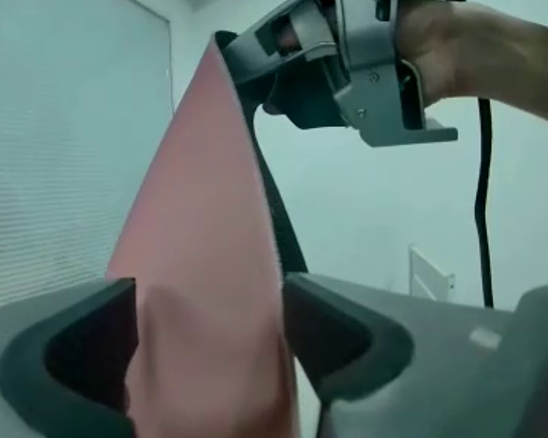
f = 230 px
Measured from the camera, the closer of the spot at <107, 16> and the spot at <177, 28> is the spot at <107, 16>.
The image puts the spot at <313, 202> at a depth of one thousand three hundred one millimetres.
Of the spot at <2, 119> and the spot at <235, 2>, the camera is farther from the spot at <235, 2>.
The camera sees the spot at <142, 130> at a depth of one thousand twenty-six millimetres.
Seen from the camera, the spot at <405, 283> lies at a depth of one thousand two hundred nine millimetres.
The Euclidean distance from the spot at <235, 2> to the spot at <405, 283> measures two thousand seventy-six millimetres.
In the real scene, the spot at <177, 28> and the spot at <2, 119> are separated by one thousand three hundred forty millimetres, point to point.
